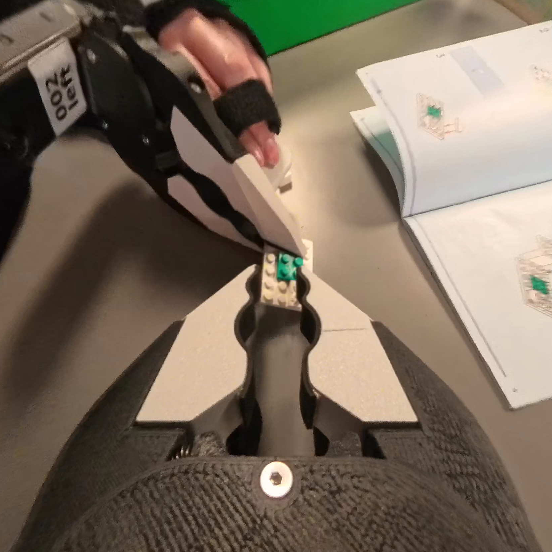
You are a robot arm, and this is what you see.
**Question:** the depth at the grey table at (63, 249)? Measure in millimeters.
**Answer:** Approximately 196 mm

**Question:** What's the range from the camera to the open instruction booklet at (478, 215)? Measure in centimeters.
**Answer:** Approximately 18.7 cm

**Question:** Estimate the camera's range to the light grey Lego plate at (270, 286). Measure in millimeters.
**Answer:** Approximately 151 mm

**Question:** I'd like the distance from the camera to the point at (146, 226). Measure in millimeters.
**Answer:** Approximately 202 mm

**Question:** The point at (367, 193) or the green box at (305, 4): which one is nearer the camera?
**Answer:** The point at (367, 193)

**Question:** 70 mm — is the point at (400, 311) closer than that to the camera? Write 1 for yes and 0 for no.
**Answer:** 0

